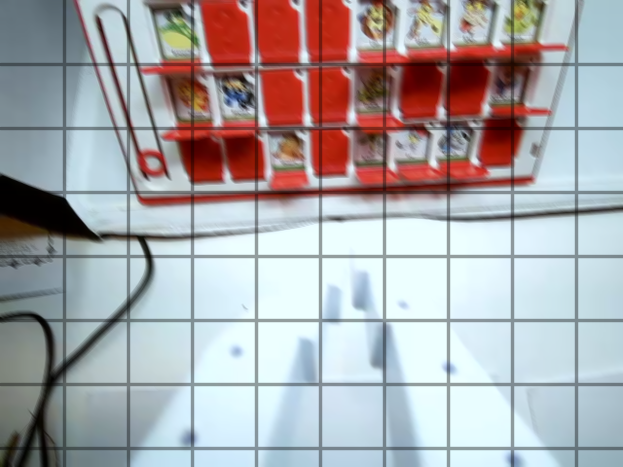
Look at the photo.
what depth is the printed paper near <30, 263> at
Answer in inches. It's about 10.7 in away.
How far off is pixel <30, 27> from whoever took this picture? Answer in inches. 9.9 in.
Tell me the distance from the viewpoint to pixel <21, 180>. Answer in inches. About 9.3 in.
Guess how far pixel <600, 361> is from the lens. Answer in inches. About 9.9 in from the camera.
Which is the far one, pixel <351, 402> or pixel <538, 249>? My answer is pixel <538, 249>.
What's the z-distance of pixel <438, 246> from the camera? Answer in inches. Approximately 11.0 in.
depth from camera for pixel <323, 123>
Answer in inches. Its depth is about 9.6 in.
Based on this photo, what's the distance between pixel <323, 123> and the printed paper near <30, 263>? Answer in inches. Best guess: 10.3 in.
